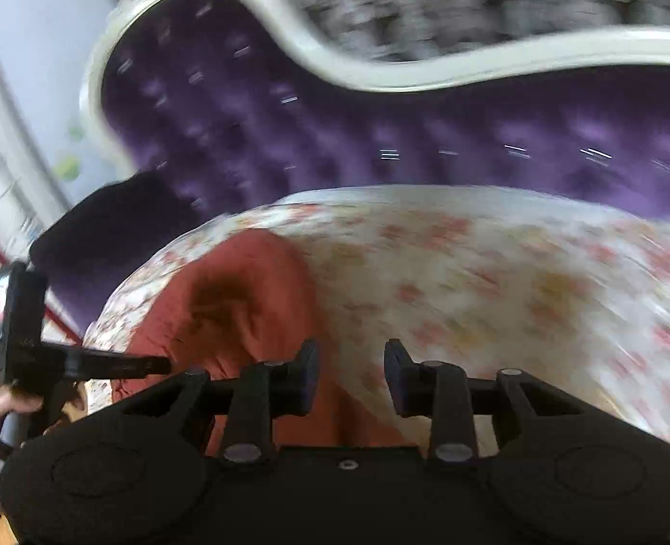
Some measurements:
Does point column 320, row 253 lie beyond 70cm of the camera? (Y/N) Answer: N.
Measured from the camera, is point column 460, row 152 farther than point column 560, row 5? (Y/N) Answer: Y.
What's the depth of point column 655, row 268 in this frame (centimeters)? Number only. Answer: 25.1
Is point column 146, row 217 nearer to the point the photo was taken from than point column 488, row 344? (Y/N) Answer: N.
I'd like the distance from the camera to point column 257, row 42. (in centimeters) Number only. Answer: 53.4
